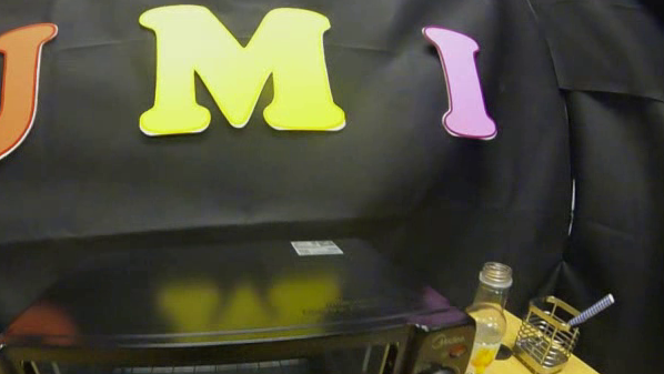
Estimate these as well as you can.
Of pixel (102, 352) and pixel (199, 155), the camera is farther from pixel (199, 155).
Of pixel (328, 307) and pixel (509, 170), the camera is farther from pixel (509, 170).
Of pixel (127, 307) and pixel (321, 120), the camera is farther from pixel (321, 120).
Looking through the camera, pixel (180, 220) is about 47.0 cm away.
Going straight from pixel (509, 170) to pixel (180, 220) covers 66.4 cm.
